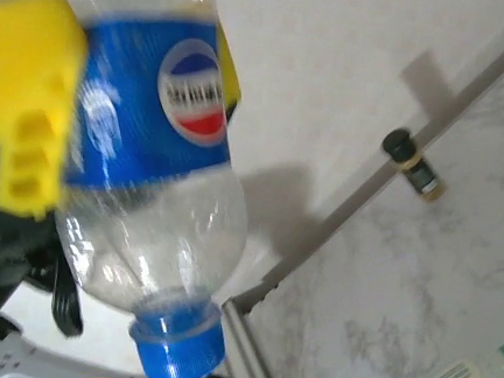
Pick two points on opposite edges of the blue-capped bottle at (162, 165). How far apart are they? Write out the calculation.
True span ≈ 4.5 cm
Endpoints: (69, 165), (229, 165)
Apparent span = 229 − 69 = 160 px
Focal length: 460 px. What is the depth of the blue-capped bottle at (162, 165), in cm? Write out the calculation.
Depth = focal length × true span ÷ apparent span = 460 × 4.5 ÷ 160 = 12.9 cm
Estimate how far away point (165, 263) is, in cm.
13.6
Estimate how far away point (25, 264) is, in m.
0.217
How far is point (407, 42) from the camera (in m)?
0.712
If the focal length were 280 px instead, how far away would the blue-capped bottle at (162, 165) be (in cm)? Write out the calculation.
Depth = focal length × true span ÷ apparent span = 280 × 4.5 ÷ 160 = 7.9 cm
